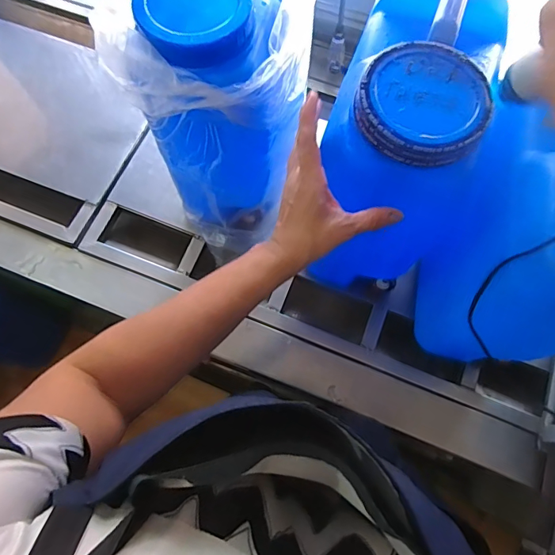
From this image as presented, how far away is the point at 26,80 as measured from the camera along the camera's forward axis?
968mm

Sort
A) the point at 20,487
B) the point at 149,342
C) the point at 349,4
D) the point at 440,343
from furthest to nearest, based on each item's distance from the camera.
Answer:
the point at 349,4, the point at 440,343, the point at 149,342, the point at 20,487

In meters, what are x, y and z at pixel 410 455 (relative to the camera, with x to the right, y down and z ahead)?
(0.395, 0.521, 1.317)

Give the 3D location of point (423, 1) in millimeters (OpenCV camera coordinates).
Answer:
(165, -313, 479)

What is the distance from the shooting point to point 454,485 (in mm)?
1298

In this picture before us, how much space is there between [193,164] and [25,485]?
0.450m

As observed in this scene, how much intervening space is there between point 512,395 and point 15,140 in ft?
3.535

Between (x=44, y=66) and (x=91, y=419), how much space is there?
94.6cm

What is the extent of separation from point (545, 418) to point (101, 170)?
2.939 ft

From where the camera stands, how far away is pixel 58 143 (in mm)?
907

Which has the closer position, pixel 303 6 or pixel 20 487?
pixel 20 487

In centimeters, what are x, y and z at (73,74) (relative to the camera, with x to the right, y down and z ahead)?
(-45.4, -45.7, 97.0)

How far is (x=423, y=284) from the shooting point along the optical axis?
72.6 centimetres

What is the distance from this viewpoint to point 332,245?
1.356 ft

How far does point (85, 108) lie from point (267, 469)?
0.926 metres

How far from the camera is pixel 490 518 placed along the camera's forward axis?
124.3 centimetres

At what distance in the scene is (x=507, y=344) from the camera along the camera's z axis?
0.552 meters

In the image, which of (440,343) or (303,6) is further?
(440,343)

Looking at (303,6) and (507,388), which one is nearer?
(303,6)

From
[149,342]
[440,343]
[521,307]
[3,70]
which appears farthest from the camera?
[3,70]

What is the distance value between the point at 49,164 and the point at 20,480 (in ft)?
2.654

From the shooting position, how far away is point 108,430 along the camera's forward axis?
34.5 cm

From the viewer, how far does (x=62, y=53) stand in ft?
3.244
